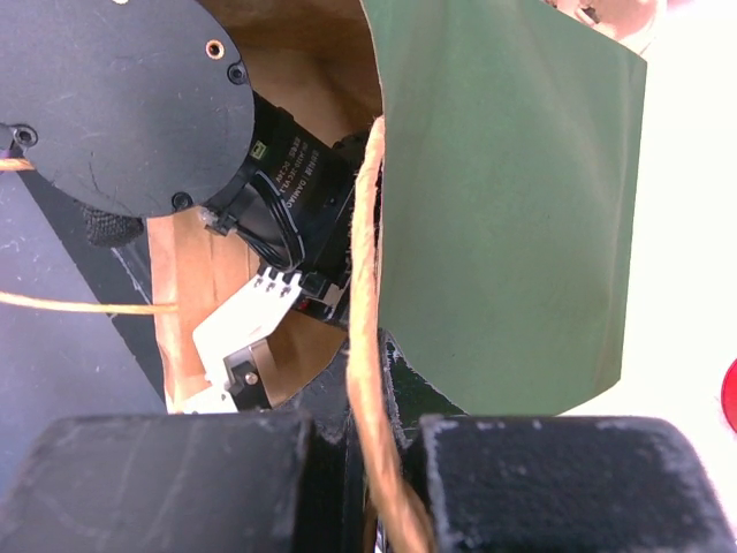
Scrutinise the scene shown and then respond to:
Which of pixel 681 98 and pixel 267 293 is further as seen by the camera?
pixel 681 98

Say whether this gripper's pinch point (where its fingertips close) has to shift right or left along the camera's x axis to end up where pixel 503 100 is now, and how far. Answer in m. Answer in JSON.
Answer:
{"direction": "right", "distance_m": 0.052}

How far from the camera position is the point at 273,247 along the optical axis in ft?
0.669

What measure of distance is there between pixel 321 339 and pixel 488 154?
0.132m

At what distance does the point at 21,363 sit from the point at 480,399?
53.2 cm

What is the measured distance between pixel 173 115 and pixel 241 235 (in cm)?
9.5

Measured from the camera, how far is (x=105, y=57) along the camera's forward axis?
0.332 feet

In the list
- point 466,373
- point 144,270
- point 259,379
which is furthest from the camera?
point 144,270

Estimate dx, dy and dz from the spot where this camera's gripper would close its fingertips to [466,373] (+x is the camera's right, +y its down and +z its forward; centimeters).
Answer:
(3.9, 2.0, 3.9)

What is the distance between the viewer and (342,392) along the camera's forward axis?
0.301 ft

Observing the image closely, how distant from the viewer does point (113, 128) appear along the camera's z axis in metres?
0.108

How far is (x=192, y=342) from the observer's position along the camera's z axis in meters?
0.233

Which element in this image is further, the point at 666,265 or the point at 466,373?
the point at 666,265

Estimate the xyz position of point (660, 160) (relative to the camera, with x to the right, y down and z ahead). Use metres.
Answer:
(0.243, -0.105, 0.385)

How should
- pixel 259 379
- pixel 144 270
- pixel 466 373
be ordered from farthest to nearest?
pixel 144 270 > pixel 259 379 > pixel 466 373

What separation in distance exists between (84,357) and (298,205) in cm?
41.8

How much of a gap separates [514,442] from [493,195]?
0.166 meters

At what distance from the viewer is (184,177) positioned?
11.9 cm

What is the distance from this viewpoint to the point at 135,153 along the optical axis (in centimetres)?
11.2

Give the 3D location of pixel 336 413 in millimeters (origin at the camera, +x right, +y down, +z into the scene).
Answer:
(-7, 23, 80)

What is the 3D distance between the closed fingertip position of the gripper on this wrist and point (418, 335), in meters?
0.024

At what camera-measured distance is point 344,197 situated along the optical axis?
20.6 centimetres

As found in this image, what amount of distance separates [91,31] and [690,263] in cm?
44.5

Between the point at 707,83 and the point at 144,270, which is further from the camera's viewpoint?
the point at 144,270

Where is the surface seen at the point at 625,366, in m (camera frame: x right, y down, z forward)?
(0.225, 0.075, 0.407)

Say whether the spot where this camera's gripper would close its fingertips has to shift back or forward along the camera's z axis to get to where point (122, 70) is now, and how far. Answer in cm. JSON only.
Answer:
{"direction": "back", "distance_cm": 4.6}

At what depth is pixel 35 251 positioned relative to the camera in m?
0.480
